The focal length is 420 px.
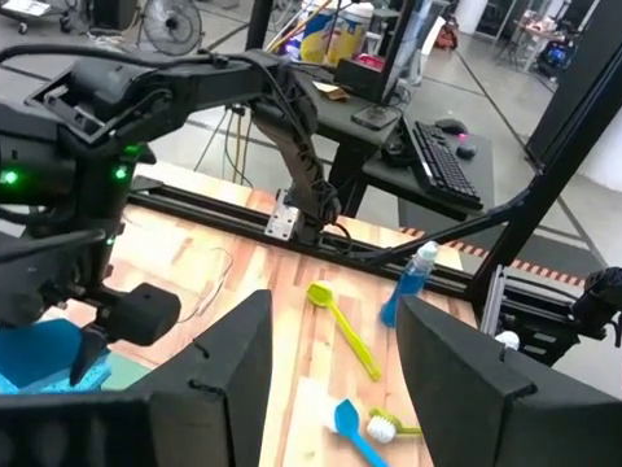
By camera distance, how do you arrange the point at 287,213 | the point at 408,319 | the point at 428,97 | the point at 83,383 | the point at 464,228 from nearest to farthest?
the point at 408,319
the point at 83,383
the point at 464,228
the point at 287,213
the point at 428,97

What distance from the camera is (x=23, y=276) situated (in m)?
0.284

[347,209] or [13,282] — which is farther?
[347,209]

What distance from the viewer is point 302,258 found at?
2.714 feet

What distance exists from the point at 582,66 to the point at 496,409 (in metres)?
4.290

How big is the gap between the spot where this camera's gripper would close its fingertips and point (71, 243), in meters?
0.249

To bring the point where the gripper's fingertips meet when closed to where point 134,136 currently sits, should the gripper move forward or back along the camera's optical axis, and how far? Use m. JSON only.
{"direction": "forward", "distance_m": 0.193}

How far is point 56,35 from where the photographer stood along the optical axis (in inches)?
139.71

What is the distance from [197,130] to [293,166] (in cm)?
253.1

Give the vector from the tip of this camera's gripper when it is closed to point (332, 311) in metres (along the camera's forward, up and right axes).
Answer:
(0.615, -0.115, 0.029)

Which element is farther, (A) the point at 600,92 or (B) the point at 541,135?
(B) the point at 541,135

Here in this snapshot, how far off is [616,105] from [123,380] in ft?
2.564

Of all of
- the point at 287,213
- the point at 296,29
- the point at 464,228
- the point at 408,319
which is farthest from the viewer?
the point at 296,29

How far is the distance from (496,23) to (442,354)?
268.20 inches

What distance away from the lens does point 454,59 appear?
5.699 metres

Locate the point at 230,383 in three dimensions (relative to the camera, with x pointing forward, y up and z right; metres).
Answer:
(0.062, -0.022, -0.012)

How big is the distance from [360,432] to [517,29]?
6.361 m

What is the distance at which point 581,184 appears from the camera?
377.2 centimetres

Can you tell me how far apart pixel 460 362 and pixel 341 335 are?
64.3 centimetres

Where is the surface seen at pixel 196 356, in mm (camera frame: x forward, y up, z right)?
(70, -21, -19)

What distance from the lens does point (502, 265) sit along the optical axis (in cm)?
79.8

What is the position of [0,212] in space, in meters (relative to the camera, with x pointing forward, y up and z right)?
(0.261, 0.014, -0.198)

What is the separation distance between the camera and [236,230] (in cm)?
83.6

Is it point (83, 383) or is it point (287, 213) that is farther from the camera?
point (287, 213)

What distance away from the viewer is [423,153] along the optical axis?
1.149m

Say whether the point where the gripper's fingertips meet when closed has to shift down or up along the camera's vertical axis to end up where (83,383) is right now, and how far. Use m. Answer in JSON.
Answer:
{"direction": "down", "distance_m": 0.125}

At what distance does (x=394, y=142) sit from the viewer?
1.179m
